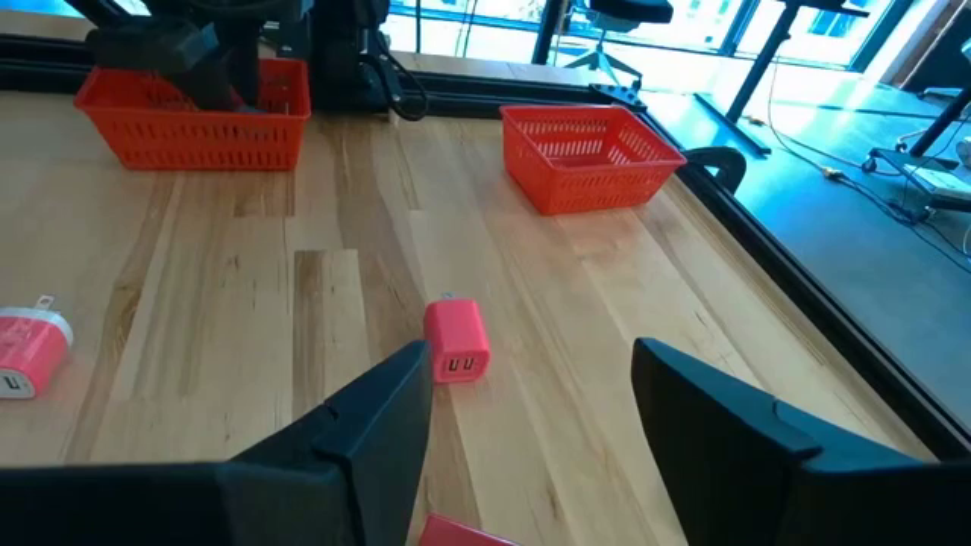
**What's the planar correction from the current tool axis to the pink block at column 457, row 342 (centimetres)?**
3.3 left, 8.1 down

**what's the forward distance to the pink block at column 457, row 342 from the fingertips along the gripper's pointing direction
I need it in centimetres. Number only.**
15.6

